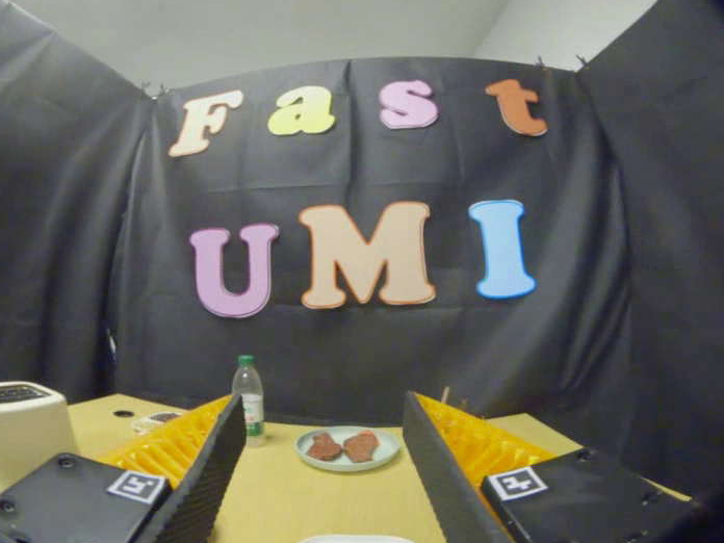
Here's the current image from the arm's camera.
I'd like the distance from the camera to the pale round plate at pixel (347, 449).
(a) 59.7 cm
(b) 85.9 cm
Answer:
(a) 59.7 cm
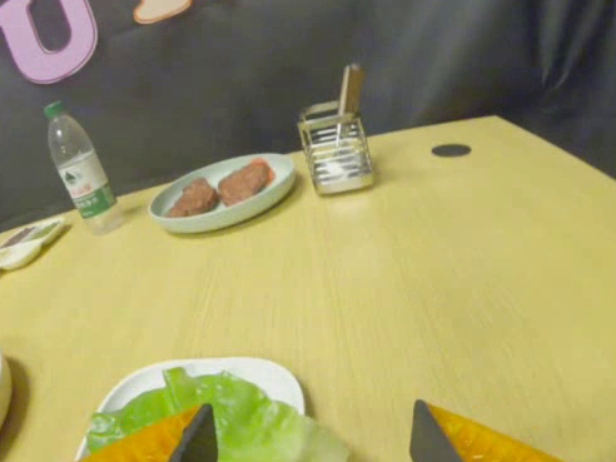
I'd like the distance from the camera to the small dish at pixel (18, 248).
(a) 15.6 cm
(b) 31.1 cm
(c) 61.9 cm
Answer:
(c) 61.9 cm
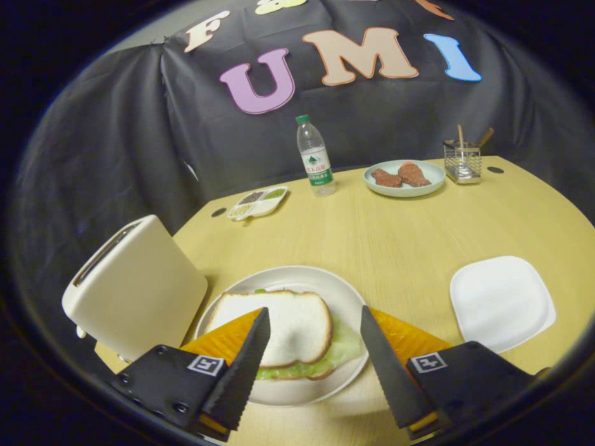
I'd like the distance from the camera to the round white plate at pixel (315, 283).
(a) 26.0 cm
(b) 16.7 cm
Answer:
(a) 26.0 cm
